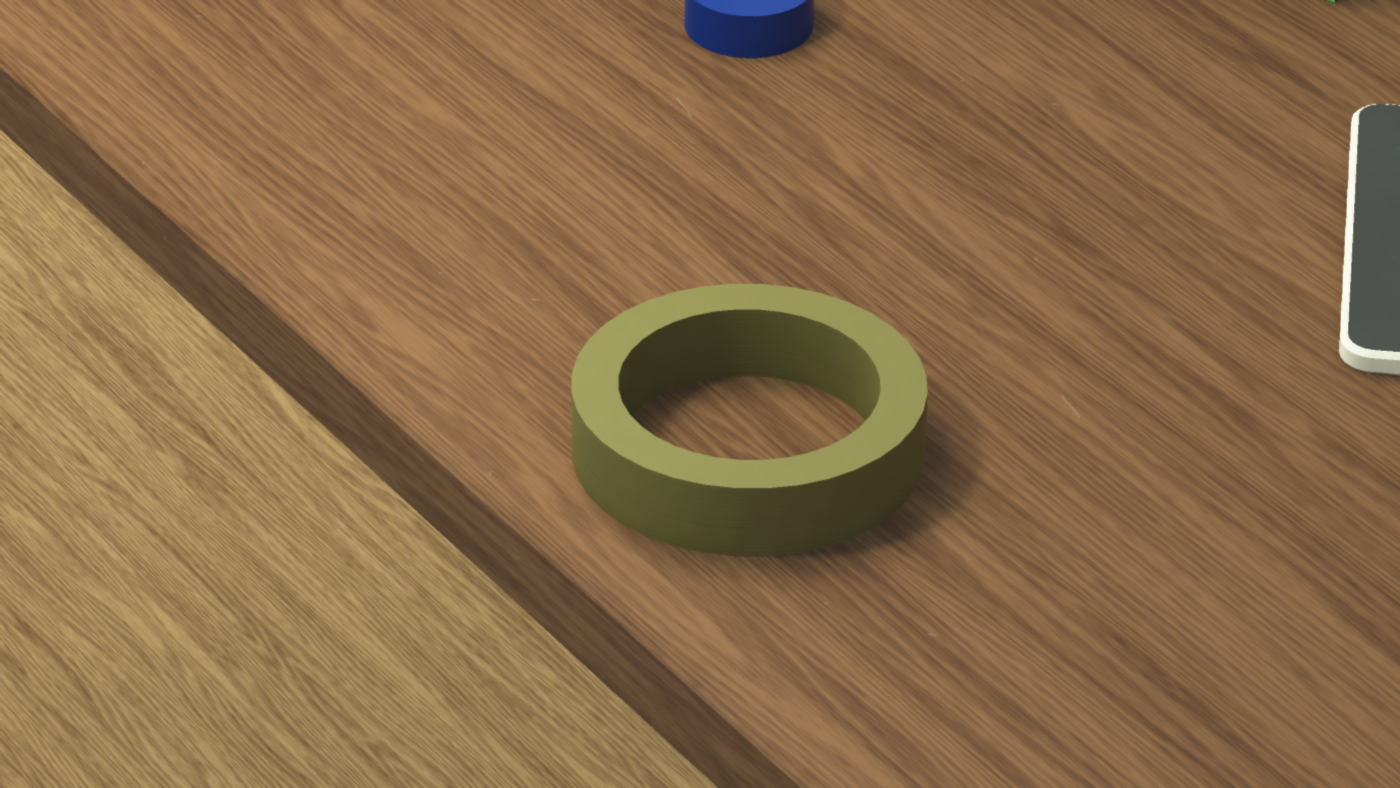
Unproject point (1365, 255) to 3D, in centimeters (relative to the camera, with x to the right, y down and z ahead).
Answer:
(20.3, -4.2, 161.4)

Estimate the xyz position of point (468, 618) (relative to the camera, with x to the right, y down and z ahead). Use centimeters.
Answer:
(-13.1, 12.7, 299.6)

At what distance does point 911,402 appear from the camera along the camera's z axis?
4.989ft

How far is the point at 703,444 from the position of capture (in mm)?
1544

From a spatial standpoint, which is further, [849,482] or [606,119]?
[606,119]

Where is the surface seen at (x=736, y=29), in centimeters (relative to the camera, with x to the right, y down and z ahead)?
(1.2, -11.8, 171.4)

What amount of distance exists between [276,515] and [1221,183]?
147.7 centimetres

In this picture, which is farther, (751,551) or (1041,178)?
(1041,178)

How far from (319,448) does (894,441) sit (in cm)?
164.9

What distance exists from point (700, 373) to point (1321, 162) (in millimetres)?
232

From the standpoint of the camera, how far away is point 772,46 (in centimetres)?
171.9

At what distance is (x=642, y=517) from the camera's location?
1504 mm

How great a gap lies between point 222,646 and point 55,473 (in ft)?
0.65

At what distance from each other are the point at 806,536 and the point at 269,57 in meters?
0.32

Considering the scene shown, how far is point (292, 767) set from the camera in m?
2.88

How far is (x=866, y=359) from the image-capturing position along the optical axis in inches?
60.73

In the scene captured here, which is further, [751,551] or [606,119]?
[606,119]

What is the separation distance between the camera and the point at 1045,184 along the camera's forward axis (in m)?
1.66

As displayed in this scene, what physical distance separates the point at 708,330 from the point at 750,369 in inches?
0.78

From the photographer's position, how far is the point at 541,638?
298.2 cm

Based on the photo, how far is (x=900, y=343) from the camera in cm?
154.5
